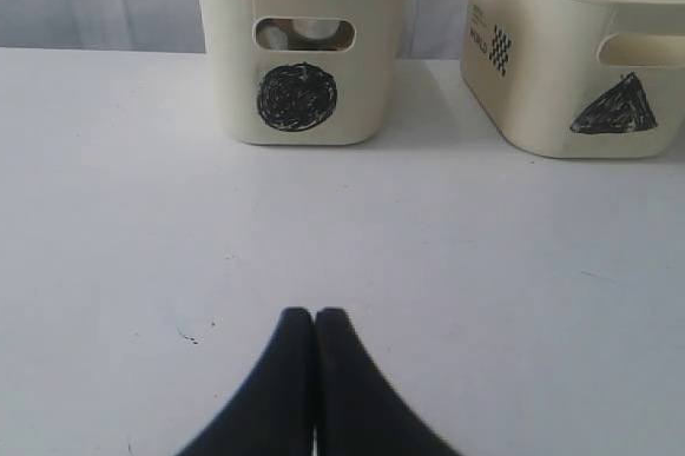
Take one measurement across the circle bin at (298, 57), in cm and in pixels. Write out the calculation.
Physical size ≈ 15.4 cm
Edges: (206, 41), (397, 41)
Size in the image = 397 - 206 = 191 px
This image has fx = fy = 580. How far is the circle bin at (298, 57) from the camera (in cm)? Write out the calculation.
Distance = focal length × physical size / size in the image = 580 × 15.4 / 191 = 46.8 cm
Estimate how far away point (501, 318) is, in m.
0.35
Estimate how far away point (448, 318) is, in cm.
35.2
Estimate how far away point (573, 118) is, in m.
0.48
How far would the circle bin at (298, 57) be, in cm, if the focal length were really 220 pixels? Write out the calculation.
Distance = focal length × physical size / size in the image = 220 × 15.4 / 191 = 17.7 cm
